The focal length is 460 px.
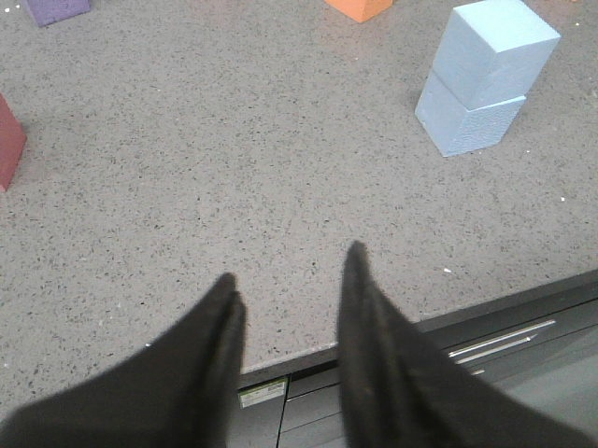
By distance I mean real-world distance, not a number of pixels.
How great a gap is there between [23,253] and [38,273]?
0.023 m

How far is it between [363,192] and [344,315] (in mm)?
288

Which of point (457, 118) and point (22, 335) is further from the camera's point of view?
point (457, 118)

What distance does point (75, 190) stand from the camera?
1.251 ft

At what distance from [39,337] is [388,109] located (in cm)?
35.3

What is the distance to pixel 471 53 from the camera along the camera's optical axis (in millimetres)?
355

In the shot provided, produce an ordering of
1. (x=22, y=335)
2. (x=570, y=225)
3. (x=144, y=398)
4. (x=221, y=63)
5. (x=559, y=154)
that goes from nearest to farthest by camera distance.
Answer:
(x=144, y=398) → (x=22, y=335) → (x=570, y=225) → (x=559, y=154) → (x=221, y=63)

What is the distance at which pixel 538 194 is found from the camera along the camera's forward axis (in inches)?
16.06

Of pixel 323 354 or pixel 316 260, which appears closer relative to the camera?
pixel 323 354

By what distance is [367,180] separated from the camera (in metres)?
0.406

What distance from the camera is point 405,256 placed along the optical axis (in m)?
0.365

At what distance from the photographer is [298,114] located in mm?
447

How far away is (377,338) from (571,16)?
2.090ft

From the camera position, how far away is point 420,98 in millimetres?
437

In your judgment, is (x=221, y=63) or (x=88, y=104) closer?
(x=88, y=104)

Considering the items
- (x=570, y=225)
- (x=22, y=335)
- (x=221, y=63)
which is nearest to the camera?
(x=22, y=335)

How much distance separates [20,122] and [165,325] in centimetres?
24.6

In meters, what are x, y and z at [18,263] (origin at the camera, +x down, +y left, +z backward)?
(0.045, 0.208, -0.342)

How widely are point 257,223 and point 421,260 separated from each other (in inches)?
5.30

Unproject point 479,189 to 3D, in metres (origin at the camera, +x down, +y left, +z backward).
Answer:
(-0.012, -0.159, -0.407)

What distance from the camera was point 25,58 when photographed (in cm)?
47.0

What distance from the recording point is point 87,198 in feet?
1.240

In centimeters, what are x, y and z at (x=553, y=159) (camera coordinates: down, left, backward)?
(-4.1, -23.8, -43.3)
